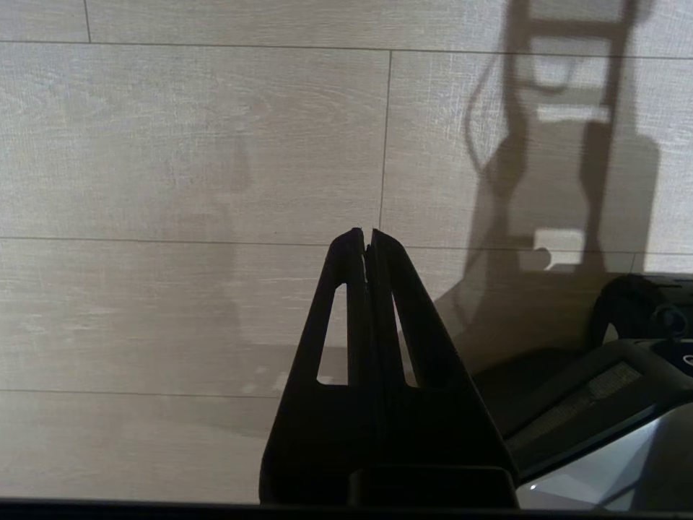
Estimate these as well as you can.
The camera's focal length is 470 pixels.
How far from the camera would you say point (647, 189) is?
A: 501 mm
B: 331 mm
A: 501 mm

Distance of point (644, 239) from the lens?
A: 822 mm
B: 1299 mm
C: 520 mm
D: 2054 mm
C: 520 mm

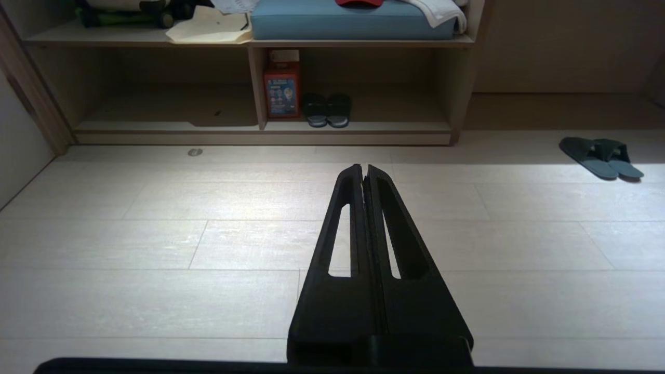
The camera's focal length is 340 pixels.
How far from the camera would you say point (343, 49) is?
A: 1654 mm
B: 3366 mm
A: 1654 mm

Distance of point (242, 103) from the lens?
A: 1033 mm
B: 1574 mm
B: 1574 mm

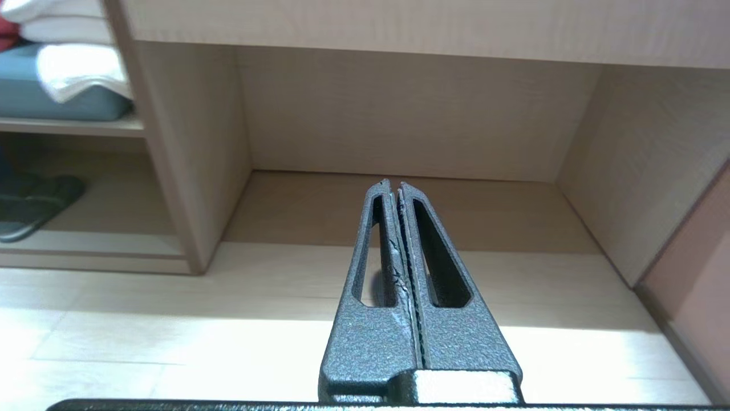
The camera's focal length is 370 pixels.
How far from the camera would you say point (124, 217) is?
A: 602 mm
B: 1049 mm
B: 1049 mm

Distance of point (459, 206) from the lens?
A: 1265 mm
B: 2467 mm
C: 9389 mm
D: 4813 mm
A: 1265 mm

